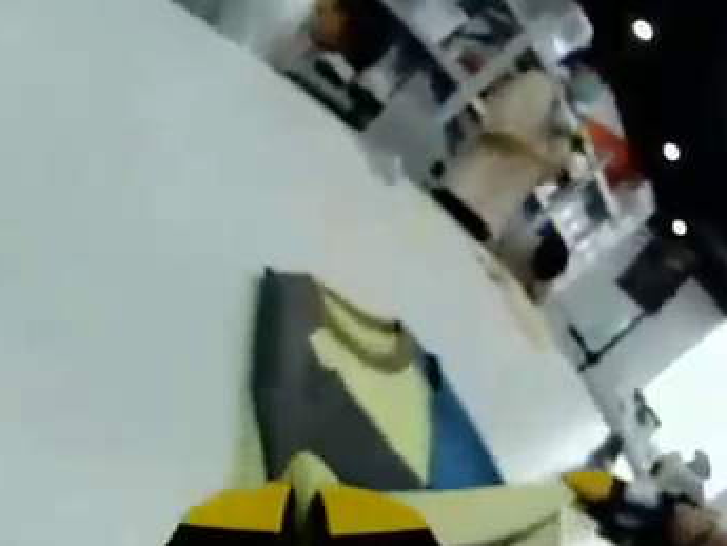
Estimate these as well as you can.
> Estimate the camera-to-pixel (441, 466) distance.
The depth is 322mm.
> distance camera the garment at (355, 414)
Approximately 279mm.
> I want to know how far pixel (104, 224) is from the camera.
Close to 221mm.
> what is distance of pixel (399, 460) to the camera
Pixel (399, 460) sits about 283mm away.
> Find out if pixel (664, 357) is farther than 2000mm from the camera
Yep
